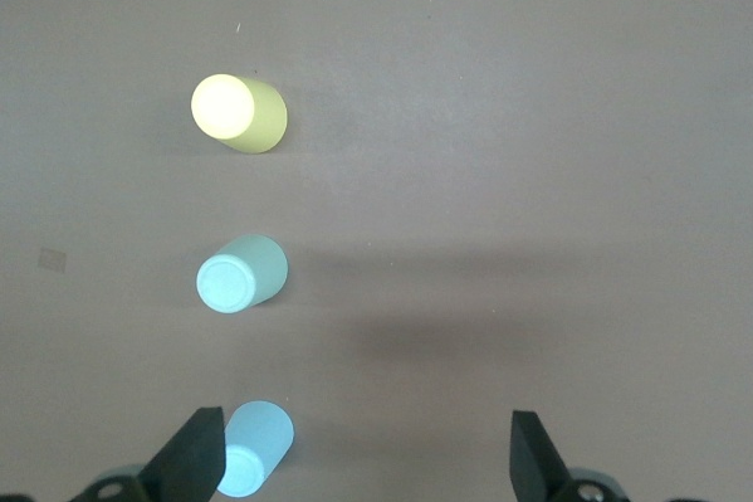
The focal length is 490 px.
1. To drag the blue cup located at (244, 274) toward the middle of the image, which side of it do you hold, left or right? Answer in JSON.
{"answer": "right"}
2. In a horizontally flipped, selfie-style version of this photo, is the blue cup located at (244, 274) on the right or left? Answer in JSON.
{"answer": "right"}
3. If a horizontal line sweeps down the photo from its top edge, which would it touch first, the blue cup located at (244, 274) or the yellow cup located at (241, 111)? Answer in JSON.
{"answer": "the yellow cup"}
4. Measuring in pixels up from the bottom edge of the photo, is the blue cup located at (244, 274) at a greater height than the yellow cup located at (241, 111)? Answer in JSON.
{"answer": "no"}
